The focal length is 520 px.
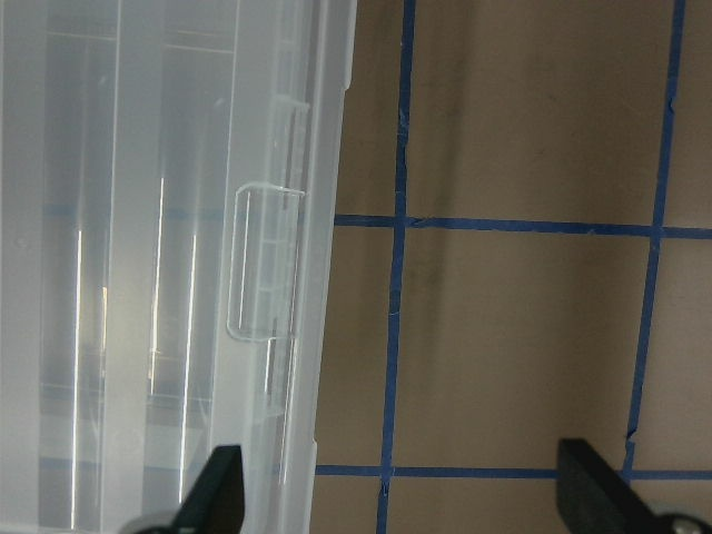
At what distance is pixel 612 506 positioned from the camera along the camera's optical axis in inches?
4.45

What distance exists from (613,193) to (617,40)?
13.2 cm

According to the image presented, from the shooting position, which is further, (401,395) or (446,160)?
(401,395)

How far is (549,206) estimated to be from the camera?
467 mm

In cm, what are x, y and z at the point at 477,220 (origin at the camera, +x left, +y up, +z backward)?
(-10.7, 4.2, -46.6)

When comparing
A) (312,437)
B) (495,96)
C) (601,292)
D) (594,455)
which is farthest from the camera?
(601,292)

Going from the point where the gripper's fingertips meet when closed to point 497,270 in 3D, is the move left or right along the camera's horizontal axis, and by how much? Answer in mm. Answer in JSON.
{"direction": "right", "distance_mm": 116}

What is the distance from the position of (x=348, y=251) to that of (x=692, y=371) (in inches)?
13.76

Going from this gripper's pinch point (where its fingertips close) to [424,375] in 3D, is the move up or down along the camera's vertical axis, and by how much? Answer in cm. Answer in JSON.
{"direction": "down", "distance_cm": 4.4}

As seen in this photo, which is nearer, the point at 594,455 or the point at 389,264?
the point at 594,455

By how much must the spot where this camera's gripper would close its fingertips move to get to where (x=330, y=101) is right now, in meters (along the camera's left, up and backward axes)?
(0.028, 0.157, -0.151)

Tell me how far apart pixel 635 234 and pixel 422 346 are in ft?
0.72

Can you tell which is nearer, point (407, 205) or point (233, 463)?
point (233, 463)

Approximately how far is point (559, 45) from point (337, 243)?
0.845 ft

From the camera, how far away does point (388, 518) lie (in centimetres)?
50.4

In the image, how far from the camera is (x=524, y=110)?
0.45 m

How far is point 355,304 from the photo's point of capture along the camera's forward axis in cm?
47.2

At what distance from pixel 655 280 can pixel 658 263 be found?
0.055 feet

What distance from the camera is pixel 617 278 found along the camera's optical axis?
0.48 meters

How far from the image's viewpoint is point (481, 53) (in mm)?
445

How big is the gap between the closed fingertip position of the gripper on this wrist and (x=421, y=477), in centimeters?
37.2

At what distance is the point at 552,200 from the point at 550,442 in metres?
0.23

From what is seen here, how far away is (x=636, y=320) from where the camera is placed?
1.593 feet

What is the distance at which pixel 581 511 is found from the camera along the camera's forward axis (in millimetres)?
129

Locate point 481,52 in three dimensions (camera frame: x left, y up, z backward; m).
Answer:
(-0.106, 0.185, -0.445)

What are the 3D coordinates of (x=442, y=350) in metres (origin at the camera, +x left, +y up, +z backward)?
(-0.078, -0.078, -0.482)

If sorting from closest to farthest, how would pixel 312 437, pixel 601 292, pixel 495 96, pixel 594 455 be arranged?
pixel 594 455
pixel 312 437
pixel 495 96
pixel 601 292
